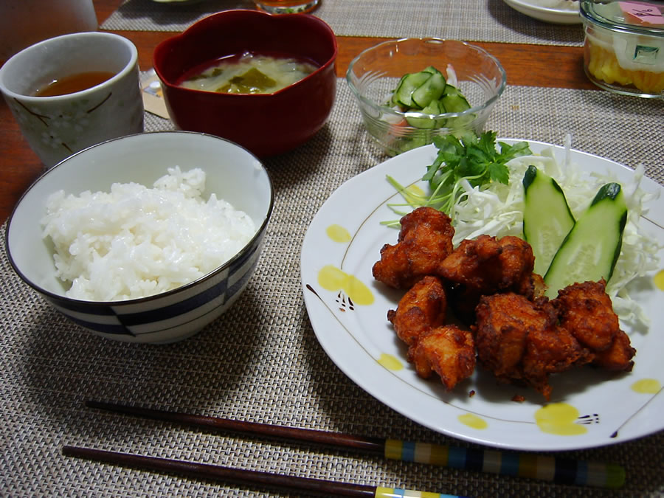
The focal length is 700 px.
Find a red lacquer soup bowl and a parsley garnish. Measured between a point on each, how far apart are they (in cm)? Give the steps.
Red lacquer soup bowl: pixel (251, 110), depth ≈ 38.0 cm
Parsley garnish: pixel (462, 168), depth ≈ 36.7 cm
Difference across the image ≈ 11.8 cm
Depth difference = 38.0 − 36.7 = 1.3 cm
Total distance = √(difference across the image² + depth difference²) = √(11.8² + 1.3²) = 11.9 cm
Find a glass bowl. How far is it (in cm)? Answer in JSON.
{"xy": [412, 60], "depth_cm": 47.4}
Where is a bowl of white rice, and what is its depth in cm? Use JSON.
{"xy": [144, 233], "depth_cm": 31.7}
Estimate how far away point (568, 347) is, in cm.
27.9
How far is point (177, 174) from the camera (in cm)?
34.9
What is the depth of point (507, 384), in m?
0.29
